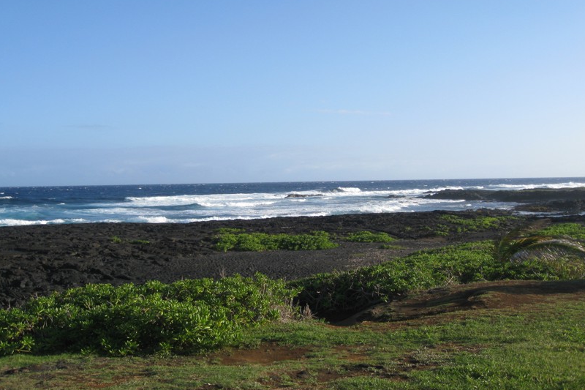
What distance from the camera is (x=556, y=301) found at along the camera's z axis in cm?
803

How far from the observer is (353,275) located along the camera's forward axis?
10508 millimetres

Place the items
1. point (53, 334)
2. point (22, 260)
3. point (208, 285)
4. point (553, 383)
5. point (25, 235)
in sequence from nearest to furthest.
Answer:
1. point (553, 383)
2. point (53, 334)
3. point (208, 285)
4. point (22, 260)
5. point (25, 235)

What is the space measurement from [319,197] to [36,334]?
62.7m

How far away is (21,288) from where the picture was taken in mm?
13930

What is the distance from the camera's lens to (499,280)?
10.3 metres

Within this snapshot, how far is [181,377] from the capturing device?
5.02 meters

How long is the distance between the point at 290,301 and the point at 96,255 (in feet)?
40.8

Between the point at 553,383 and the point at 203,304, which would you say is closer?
the point at 553,383

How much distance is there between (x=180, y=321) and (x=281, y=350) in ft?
4.06

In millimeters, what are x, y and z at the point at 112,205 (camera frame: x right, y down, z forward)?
(-17321, 1061, 51572)

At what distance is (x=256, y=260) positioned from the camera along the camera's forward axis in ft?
59.0

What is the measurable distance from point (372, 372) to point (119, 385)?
7.58 ft

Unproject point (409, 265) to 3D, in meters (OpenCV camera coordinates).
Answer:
(2.49, 1.51, 11.48)

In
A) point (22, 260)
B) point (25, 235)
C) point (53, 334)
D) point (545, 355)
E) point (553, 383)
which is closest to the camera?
point (553, 383)

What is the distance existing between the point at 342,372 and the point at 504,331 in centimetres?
242

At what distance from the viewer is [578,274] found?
1021 centimetres

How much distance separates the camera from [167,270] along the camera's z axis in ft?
55.9

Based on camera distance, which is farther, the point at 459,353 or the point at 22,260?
the point at 22,260

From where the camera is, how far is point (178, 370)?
534 cm

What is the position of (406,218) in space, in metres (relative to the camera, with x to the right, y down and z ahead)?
(6.76, 1.39, 31.95)

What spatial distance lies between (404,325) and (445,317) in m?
0.59

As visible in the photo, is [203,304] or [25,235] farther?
[25,235]
